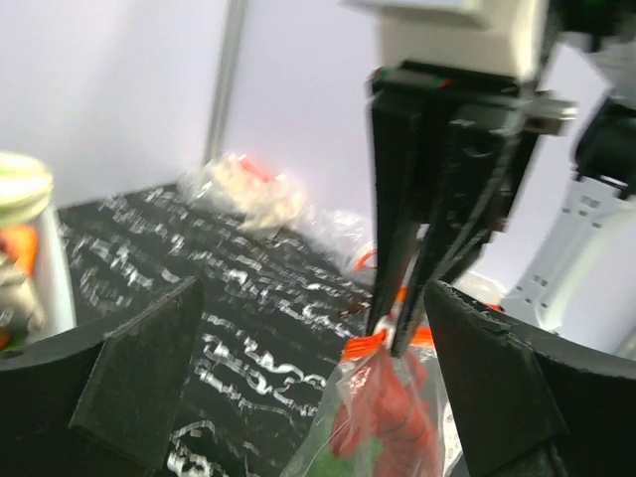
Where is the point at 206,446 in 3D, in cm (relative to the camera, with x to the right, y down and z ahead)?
(-11.5, 20.8, 39.0)

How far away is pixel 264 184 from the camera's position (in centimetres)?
94.0

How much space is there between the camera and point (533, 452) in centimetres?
7.3

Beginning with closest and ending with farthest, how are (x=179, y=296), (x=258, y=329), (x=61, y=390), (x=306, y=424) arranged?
1. (x=61, y=390)
2. (x=179, y=296)
3. (x=306, y=424)
4. (x=258, y=329)

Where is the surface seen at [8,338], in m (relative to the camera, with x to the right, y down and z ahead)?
(-0.290, 0.090, 0.357)

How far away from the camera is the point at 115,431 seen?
87 millimetres

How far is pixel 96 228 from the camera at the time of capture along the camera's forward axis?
2.247ft

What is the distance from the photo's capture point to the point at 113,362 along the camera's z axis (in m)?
0.085

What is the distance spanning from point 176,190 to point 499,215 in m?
0.856

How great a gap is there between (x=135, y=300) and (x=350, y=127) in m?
0.553

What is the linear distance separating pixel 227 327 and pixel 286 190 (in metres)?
0.435

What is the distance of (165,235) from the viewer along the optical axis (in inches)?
28.76

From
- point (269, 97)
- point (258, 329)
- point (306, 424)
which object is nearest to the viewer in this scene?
point (306, 424)

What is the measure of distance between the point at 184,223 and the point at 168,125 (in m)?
0.243

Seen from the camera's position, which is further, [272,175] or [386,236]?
[272,175]

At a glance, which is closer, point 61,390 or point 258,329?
point 61,390

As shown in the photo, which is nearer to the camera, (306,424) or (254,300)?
(306,424)

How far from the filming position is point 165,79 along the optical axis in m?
0.800

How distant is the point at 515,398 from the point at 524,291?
17.81 inches

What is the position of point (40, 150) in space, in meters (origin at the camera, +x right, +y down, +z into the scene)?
(-0.464, -0.152, 0.637)

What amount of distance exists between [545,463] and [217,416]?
414mm

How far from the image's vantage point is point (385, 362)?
0.197 m

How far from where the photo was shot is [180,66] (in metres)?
0.818
